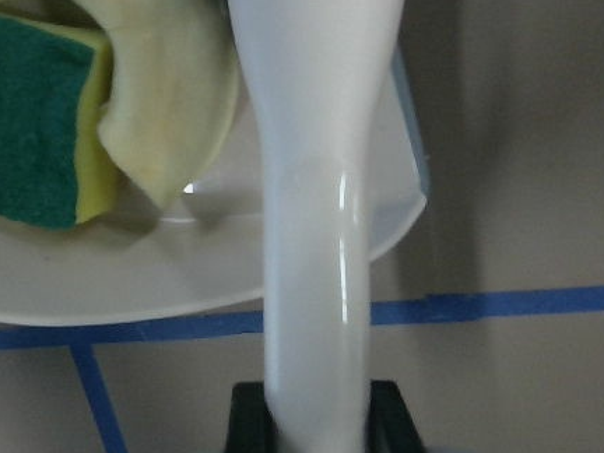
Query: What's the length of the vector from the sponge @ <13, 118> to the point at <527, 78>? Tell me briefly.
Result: Somewhere around 15.4 centimetres.
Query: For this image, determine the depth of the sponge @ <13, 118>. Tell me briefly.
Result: Roughly 18.7 centimetres from the viewpoint.
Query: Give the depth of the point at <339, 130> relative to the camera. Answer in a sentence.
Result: It's about 13.9 centimetres away.
